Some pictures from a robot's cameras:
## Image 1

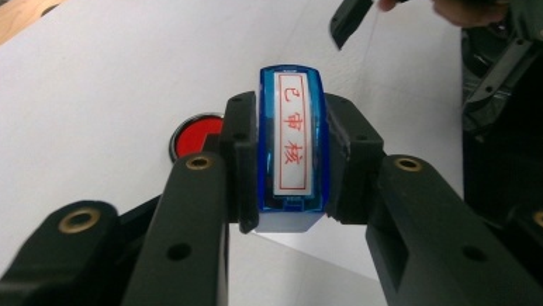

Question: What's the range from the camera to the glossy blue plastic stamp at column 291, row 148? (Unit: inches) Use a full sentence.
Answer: From the viewpoint of this photo, the glossy blue plastic stamp at column 291, row 148 is 3.9 in away.

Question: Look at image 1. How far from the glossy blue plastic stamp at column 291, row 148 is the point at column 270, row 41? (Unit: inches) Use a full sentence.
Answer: The straight-line distance between the point at column 270, row 41 and the glossy blue plastic stamp at column 291, row 148 is 11.5 in.

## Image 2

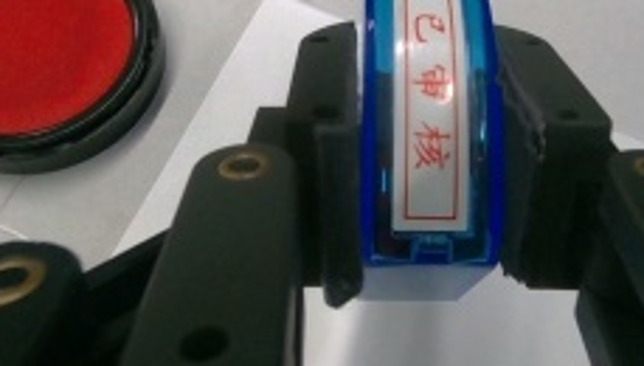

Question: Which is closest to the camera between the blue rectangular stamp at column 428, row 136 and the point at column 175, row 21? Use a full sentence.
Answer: In this photo, of the blue rectangular stamp at column 428, row 136 and the point at column 175, row 21, the one closer to the camera is the blue rectangular stamp at column 428, row 136.

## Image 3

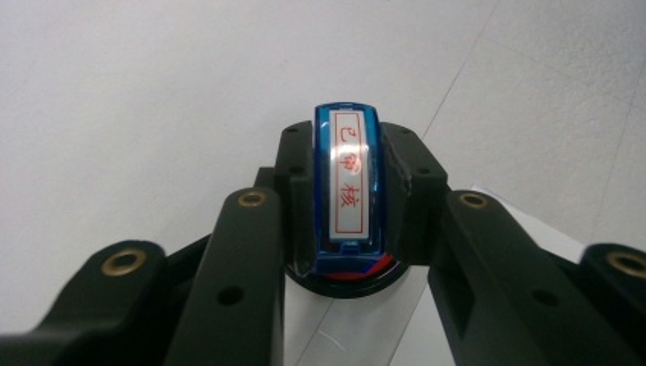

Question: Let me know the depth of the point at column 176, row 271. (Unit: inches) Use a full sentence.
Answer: In this image, the depth of the point at column 176, row 271 is roughly 2.8 in.

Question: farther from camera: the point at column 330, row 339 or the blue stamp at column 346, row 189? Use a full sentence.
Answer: Comparing the point at column 330, row 339 with the blue stamp at column 346, row 189, the object at greater depth is the point at column 330, row 339.

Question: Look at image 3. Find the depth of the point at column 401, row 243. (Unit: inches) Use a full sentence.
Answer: The range from the camera to the point at column 401, row 243 is 3.6 in.

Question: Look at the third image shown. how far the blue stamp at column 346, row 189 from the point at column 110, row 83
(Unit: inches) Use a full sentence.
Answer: As the crow flies, the blue stamp at column 346, row 189 to the point at column 110, row 83 is 6.0 in.

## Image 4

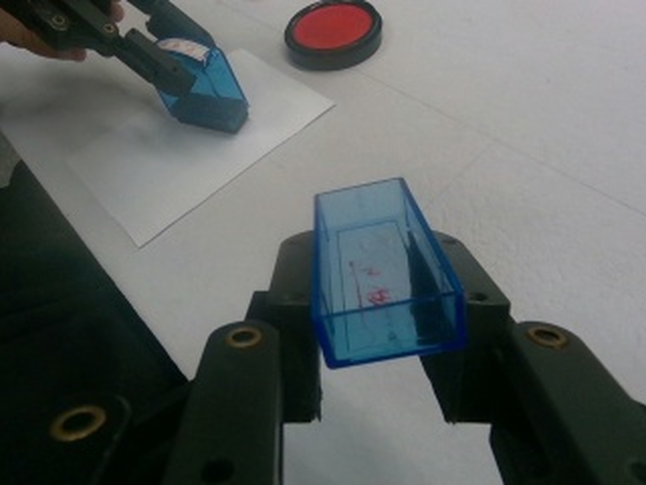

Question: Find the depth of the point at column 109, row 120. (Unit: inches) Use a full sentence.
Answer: The point at column 109, row 120 sits 12.0 in from the camera.

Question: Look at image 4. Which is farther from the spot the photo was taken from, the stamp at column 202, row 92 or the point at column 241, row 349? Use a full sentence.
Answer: As for the stamp at column 202, row 92 and the point at column 241, row 349, the farther away is the stamp at column 202, row 92.

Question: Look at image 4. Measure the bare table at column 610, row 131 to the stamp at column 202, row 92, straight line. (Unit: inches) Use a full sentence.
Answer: The distance of the bare table at column 610, row 131 from the stamp at column 202, row 92 is about 9.0 in.

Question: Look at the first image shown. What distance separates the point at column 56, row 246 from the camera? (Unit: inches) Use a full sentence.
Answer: The estimated depth of the point at column 56, row 246 from the camera is 2.1 in.

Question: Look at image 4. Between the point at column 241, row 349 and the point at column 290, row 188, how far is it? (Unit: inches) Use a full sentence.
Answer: The distance of the point at column 290, row 188 from the point at column 241, row 349 is about 7.2 in.

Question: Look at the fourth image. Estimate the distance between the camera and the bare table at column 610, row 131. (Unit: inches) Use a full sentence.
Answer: Along the camera's viewing axis, the bare table at column 610, row 131 is 9.2 in out.

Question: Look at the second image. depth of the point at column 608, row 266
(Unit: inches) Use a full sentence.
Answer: The point at column 608, row 266 has a depth from the camera of 3.1 in.

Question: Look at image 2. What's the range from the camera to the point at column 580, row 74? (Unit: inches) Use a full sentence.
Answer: The camera sees the point at column 580, row 74 at a depth of 7.3 in.

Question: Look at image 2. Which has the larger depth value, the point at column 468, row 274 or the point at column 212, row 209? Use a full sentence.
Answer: Seen from the camera, of the point at column 468, row 274 and the point at column 212, row 209 the further one is the point at column 468, row 274.

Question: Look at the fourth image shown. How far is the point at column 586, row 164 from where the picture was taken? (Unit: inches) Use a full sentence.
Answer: Seen from the camera, the point at column 586, row 164 lies at a depth of 8.8 in.

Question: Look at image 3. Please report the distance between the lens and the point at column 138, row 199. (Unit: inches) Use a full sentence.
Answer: The camera is separated from the point at column 138, row 199 by 6.0 in.

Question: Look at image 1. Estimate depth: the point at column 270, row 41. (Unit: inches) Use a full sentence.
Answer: From the look of it, the point at column 270, row 41 is 14.2 in from the camera.

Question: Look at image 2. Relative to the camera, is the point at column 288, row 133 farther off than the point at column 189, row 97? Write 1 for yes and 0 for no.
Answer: 0

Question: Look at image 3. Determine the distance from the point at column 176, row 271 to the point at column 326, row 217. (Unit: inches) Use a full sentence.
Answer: The estimated distance from the point at column 326, row 217 to the point at column 176, row 271 is 1.8 in.

